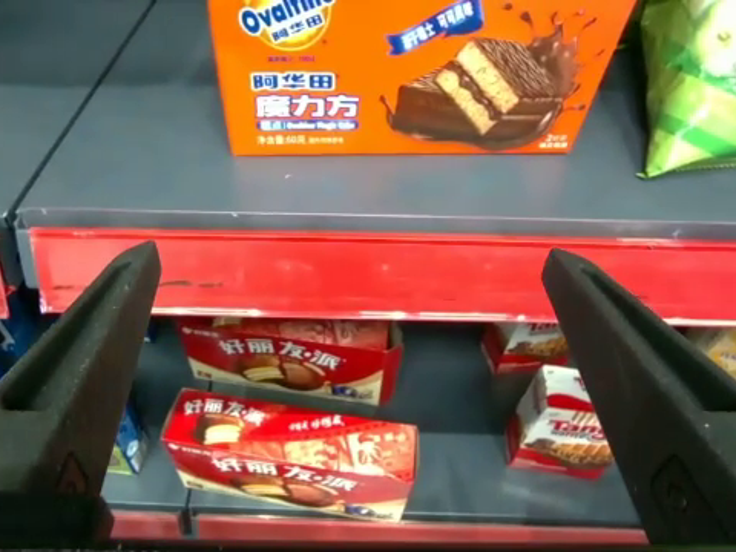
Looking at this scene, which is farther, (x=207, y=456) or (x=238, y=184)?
(x=207, y=456)

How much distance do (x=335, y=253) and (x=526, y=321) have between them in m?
0.097

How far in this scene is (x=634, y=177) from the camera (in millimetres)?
265

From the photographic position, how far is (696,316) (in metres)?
0.256

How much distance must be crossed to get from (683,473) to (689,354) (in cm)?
2.0

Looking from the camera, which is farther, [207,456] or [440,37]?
[207,456]

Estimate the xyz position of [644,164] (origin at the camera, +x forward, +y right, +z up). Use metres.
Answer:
(0.274, 0.142, 0.058)

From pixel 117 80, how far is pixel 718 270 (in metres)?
0.350

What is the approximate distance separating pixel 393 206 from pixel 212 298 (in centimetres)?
9.6

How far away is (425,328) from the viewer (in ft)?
2.326

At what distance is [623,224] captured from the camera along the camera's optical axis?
241 mm

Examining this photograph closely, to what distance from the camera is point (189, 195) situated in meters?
0.233

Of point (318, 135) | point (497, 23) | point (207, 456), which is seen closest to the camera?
point (497, 23)

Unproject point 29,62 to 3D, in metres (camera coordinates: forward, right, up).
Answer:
(0.321, -0.231, 0.147)

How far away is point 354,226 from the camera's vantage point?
23.4 cm

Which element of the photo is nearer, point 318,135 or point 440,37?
point 440,37

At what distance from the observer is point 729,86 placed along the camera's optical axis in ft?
0.818

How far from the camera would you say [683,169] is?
0.268 metres

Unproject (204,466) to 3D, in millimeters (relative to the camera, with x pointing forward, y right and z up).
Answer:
(498, -167, -195)

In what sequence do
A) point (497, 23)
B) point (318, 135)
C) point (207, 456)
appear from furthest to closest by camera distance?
1. point (207, 456)
2. point (318, 135)
3. point (497, 23)

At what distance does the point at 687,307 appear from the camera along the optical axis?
0.832 ft

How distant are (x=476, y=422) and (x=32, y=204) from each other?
1.778ft

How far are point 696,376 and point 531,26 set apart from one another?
0.183 meters
